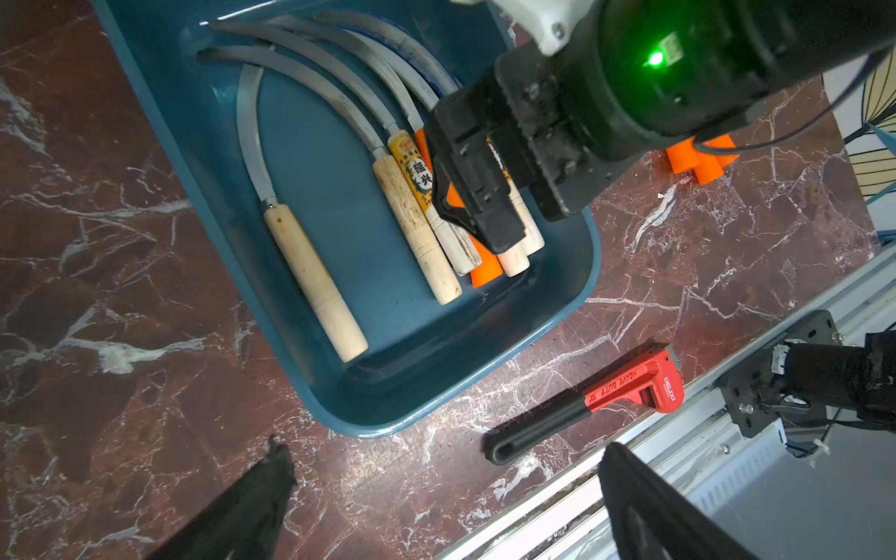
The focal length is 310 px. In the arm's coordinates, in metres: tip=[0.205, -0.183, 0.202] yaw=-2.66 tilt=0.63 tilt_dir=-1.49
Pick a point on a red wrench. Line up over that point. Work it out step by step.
Red wrench: at (630, 387)
Where the gripper would land: (388, 366)
Gap right in the image ~ 0.240 m
Gap up in the image ~ -0.028 m
Image right, in the arm's axes = (cos(yaw), sin(yaw)) = (cos(-2.66), sin(-2.66)) = (-0.886, -0.463)
Image up, in the arm's axes = (-sin(yaw), cos(yaw)) = (0.463, -0.886)
Move = gap right * image right + gap up * image up = 0.240 * (-0.886, -0.463) + (-0.028) * (0.463, -0.886) = (-0.226, -0.086) m
New position = tip + move = (0.205, -0.183) + (-0.226, -0.086) = (-0.021, -0.269) m
Length of the move = sqrt((-0.226)**2 + (-0.086)**2) = 0.242 m
Lined up before the move (within 0.02 m)? 0.242 >= 0.02, so no
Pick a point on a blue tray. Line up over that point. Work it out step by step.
Blue tray: at (388, 422)
Where the gripper would land: (388, 366)
Gap right in the image ~ -0.006 m
Gap up in the image ~ -0.025 m
Image right, in the arm's axes = (cos(yaw), sin(yaw)) = (cos(-2.66), sin(-2.66)) = (-0.886, -0.463)
Image up, in the arm's axes = (-sin(yaw), cos(yaw)) = (0.463, -0.886)
Move = gap right * image right + gap up * image up = -0.006 * (-0.886, -0.463) + (-0.025) * (0.463, -0.886) = (-0.006, 0.025) m
New position = tip + move = (0.205, -0.183) + (-0.006, 0.025) = (0.199, -0.158) m
Length of the move = sqrt((-0.006)**2 + 0.025**2) = 0.026 m
Lined up before the move (within 0.02 m)? 0.026 >= 0.02, so no
